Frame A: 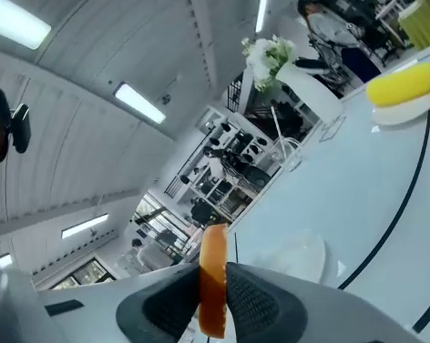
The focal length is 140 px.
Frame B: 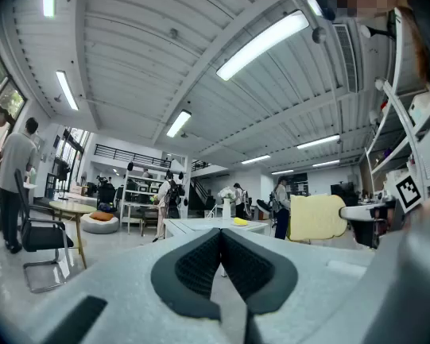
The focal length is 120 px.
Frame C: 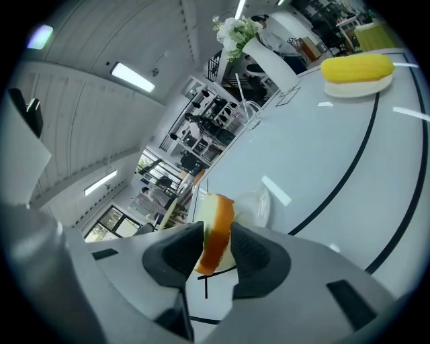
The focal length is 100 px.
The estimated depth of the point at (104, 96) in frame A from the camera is 1.5 m.
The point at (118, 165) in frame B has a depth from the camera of 5.1 m.
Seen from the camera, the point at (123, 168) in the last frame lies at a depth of 3.1 m.
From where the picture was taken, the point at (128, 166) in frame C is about 3.3 m away.
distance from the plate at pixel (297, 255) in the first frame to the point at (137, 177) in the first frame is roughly 4.1 m
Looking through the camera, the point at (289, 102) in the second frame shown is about 2.0 m away.
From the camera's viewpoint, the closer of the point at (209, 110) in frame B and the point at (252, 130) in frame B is the point at (209, 110) in frame B.
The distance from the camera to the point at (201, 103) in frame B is 2.3 m.
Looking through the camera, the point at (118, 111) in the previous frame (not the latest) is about 2.4 m away.
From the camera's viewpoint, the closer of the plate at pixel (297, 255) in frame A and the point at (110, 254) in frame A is the plate at pixel (297, 255) in frame A.
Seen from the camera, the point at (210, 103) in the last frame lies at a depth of 2.6 m.
